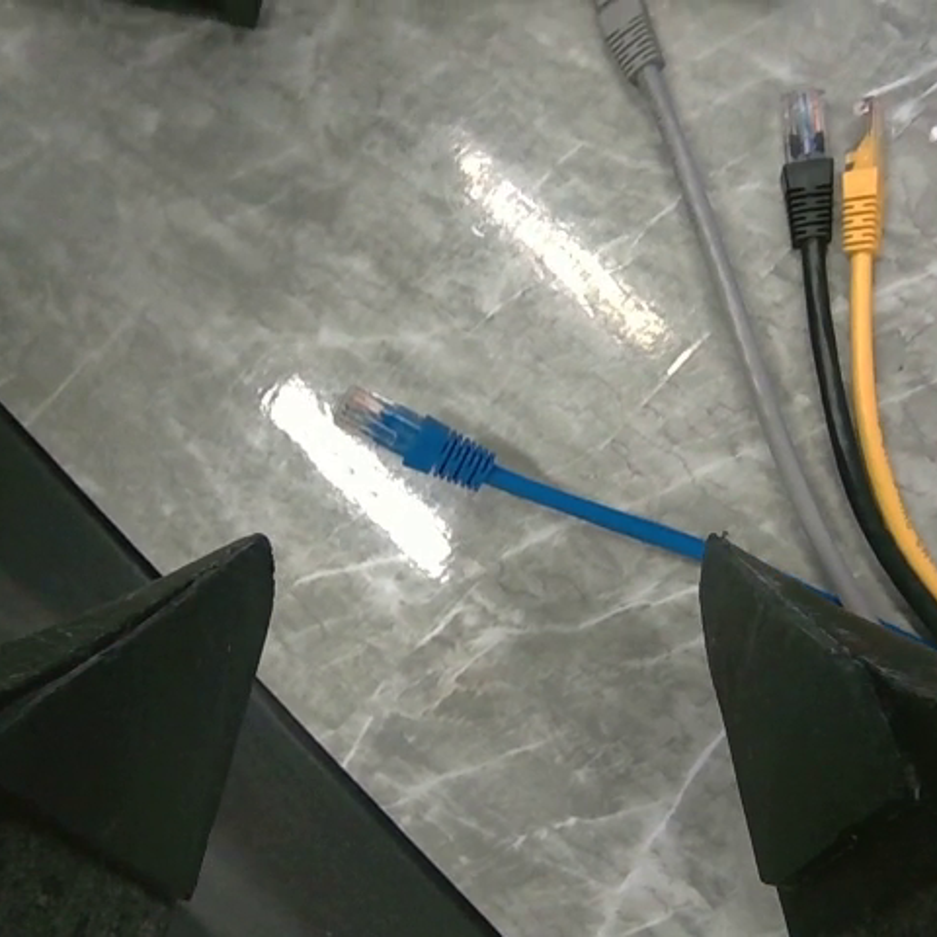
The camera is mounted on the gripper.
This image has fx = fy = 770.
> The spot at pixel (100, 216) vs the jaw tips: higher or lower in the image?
higher
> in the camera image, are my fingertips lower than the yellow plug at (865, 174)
yes
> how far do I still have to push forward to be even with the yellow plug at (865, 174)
110 millimetres
